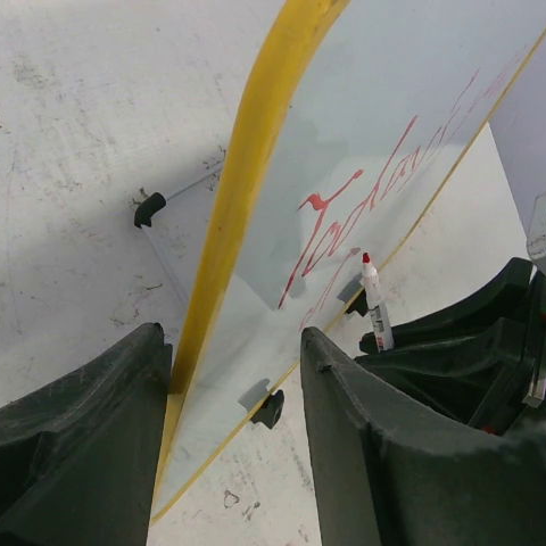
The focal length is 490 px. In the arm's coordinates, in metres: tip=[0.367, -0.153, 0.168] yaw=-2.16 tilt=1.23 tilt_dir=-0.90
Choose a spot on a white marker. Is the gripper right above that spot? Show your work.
White marker: at (387, 346)
Going straight down, the gripper lands at: (48, 357)
Gap right in the image ≈ 0.173 m
Gap up in the image ≈ 0.012 m
Image right, in the arm's axes = (cos(yaw), sin(yaw)) = (cos(-2.16), sin(-2.16)) = (-0.556, -0.831)
Image up, in the arm's axes = (-sin(yaw), cos(yaw)) = (0.831, -0.556)
Move = gap right * image right + gap up * image up = 0.173 * (-0.556, -0.831) + 0.012 * (0.831, -0.556) = (-0.086, -0.150) m
Goal = tip + move = (0.367, -0.153) + (-0.086, -0.150) = (0.281, -0.303) m
Distance to move = sqrt((-0.086)^2 + (-0.150)^2) = 0.173 m
Lined up (within 0.02 m)? 0.173 >= 0.02, so no
